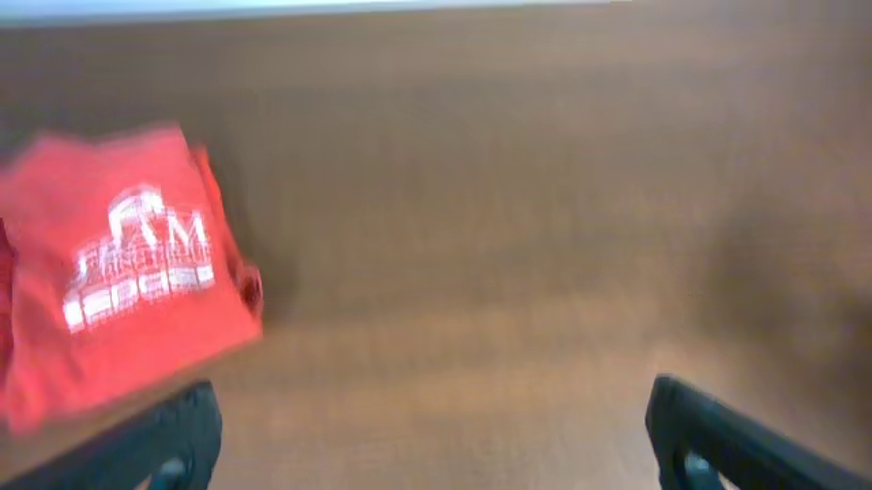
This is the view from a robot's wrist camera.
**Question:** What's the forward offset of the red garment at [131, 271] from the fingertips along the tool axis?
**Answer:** 18.4 cm or so.

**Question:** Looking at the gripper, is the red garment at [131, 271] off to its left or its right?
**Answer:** Easy: left.

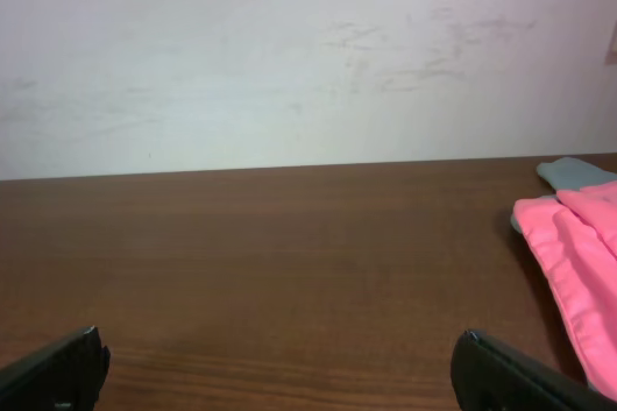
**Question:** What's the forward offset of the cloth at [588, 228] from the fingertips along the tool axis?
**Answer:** 23.2 cm or so.

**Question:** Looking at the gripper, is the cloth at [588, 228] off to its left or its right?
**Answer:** Easy: right.

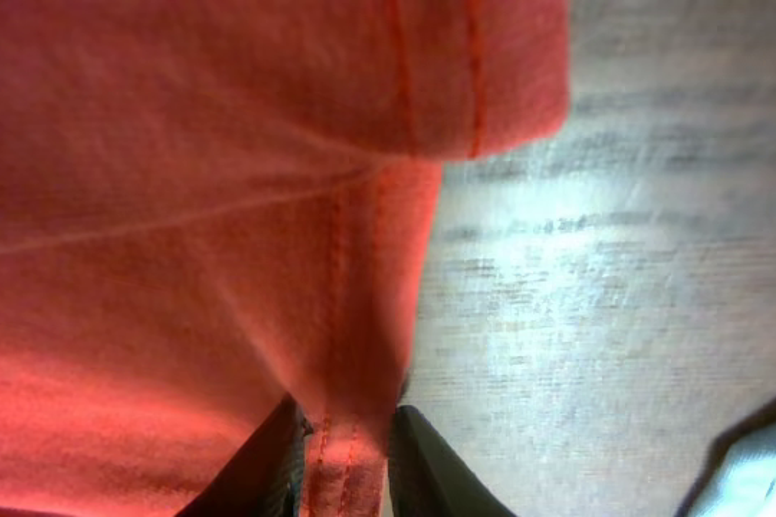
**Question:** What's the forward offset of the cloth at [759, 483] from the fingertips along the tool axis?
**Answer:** 0.6 cm or so.

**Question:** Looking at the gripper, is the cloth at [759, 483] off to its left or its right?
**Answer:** Easy: right.

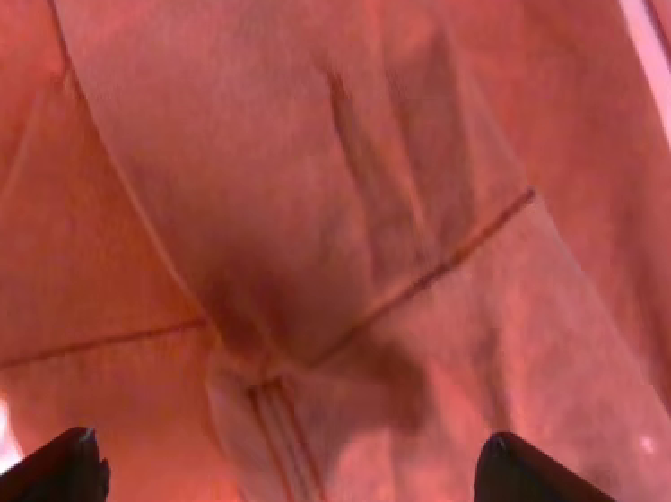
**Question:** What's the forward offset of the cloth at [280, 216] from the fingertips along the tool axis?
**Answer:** 3.6 cm or so.

